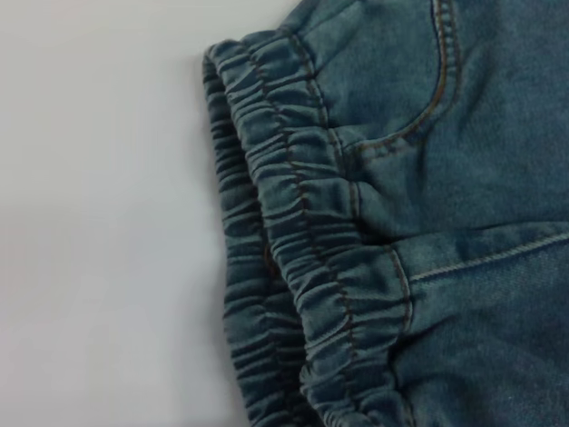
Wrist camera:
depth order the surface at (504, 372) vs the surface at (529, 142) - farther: The surface at (529, 142).
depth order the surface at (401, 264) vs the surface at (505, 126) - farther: The surface at (505, 126).
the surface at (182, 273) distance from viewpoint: 24.7 centimeters.
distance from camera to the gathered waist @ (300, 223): 23.8 centimeters.
